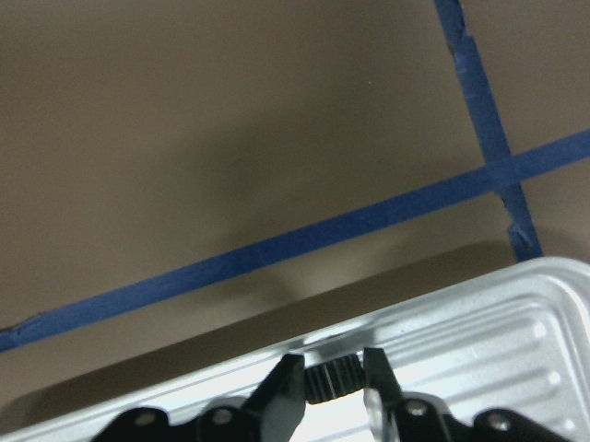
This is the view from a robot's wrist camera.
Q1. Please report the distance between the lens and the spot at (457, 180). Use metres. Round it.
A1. It's 0.16 m away.

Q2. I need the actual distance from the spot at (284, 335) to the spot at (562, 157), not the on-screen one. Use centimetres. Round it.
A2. It comes to 13 cm.

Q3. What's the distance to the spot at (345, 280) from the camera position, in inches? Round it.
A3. Looks like 7 in.

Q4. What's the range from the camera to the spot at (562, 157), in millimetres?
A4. It's 161 mm away.

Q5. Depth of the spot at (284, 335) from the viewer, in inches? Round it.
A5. Roughly 7 in from the viewpoint.

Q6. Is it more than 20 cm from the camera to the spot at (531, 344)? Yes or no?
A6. no

